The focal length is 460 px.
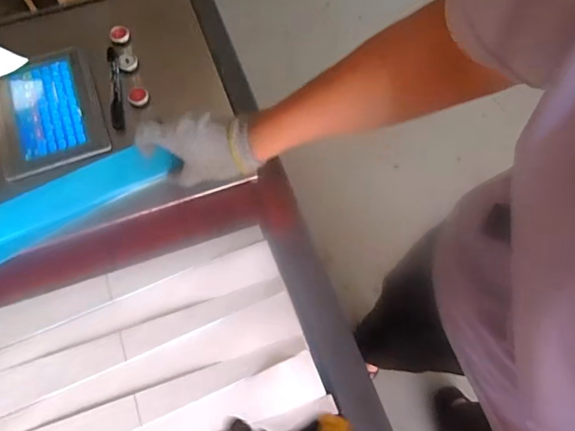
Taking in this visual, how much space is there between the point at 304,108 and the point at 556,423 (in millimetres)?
312

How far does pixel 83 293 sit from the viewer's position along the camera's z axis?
21.46 inches

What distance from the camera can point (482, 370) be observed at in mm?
403

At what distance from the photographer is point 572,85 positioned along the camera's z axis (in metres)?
0.19

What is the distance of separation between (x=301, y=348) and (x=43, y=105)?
0.50m

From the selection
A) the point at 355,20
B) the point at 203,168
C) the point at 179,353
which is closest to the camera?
the point at 203,168

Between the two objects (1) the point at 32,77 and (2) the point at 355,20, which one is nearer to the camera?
(1) the point at 32,77

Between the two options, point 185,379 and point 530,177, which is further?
point 185,379

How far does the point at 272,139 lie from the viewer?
1.488ft

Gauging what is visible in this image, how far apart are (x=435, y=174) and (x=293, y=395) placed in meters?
0.39

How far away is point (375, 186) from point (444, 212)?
0.359ft

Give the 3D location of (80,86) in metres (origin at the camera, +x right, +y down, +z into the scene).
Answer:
(-0.313, -0.196, 0.671)

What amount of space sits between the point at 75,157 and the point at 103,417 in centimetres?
33.8

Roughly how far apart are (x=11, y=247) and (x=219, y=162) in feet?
0.97

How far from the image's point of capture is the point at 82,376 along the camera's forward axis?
51.4cm

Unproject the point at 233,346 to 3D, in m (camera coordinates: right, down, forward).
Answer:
(-0.063, 0.153, 0.528)

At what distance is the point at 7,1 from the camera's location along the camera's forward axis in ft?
7.16

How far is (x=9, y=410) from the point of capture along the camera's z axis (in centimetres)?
49.6

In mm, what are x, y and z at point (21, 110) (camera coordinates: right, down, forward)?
(-390, -154, 646)

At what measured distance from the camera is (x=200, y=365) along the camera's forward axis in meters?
0.52

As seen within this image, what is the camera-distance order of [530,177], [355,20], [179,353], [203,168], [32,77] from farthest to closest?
[355,20] → [32,77] → [179,353] → [203,168] → [530,177]

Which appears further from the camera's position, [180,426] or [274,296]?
[274,296]

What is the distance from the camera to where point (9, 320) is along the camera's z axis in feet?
1.74
